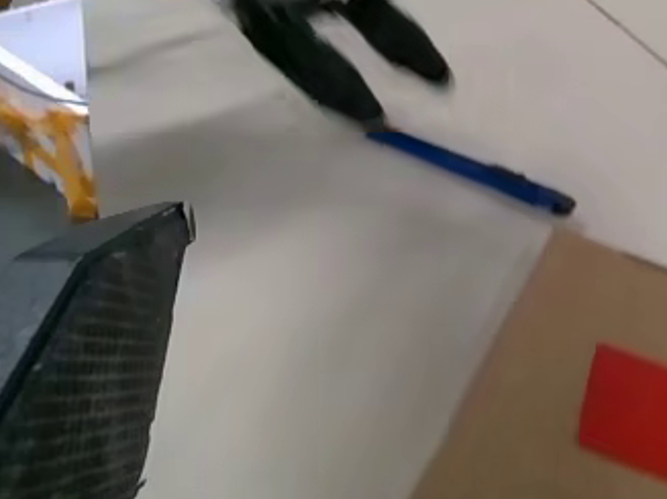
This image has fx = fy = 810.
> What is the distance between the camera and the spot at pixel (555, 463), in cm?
21.6
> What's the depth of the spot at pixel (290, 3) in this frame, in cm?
37.9
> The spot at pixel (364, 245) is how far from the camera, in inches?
14.6
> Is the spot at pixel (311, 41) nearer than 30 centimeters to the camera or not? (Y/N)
N
